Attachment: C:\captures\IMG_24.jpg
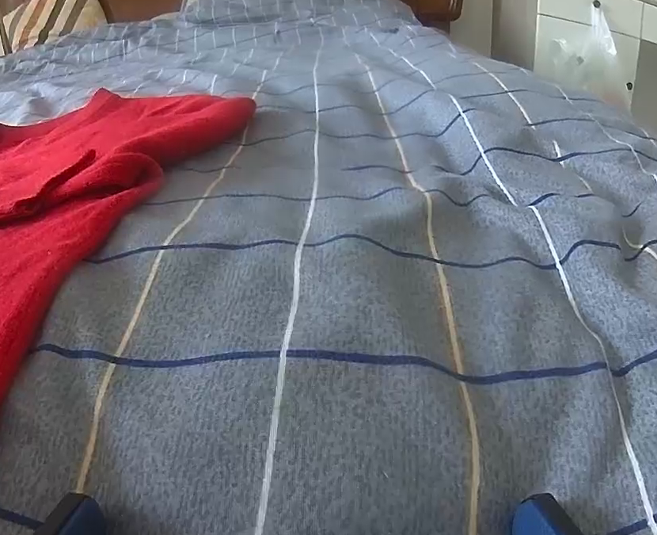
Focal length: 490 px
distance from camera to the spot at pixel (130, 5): 60.0 in
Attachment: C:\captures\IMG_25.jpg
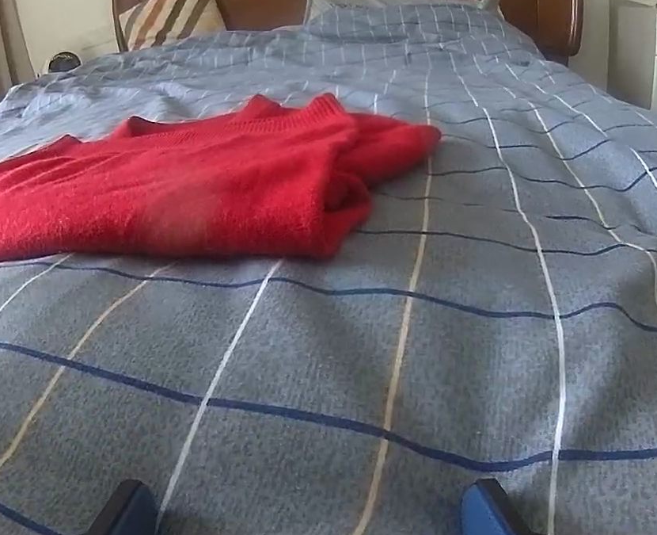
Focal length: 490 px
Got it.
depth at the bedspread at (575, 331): 5.1 in
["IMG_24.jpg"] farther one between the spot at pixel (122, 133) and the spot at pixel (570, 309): the spot at pixel (122, 133)
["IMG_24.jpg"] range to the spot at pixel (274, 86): 15.4 in
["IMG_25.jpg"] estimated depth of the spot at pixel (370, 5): 56.7 in
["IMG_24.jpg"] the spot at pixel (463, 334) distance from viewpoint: 5.1 in
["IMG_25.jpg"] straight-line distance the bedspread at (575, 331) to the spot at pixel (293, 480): 3.6 in
